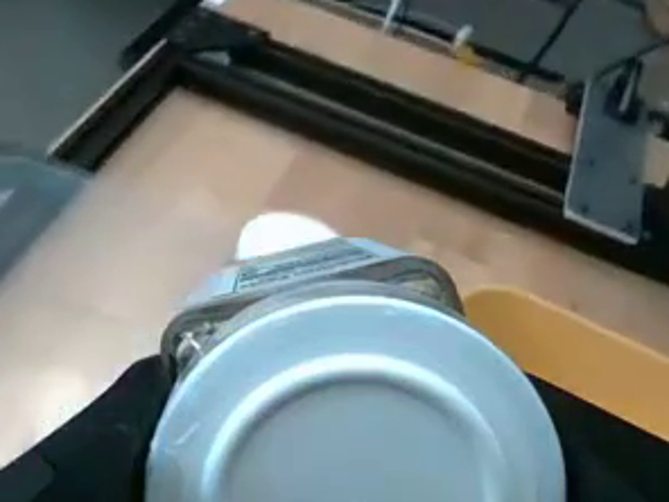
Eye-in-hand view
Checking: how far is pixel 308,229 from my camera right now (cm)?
30.3 cm.
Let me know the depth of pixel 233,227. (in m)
0.448 m.
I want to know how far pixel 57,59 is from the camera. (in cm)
200.2 cm.
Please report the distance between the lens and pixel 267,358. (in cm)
8.1 cm.
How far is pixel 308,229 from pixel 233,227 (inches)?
6.0 in.
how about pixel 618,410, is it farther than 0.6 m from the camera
No.
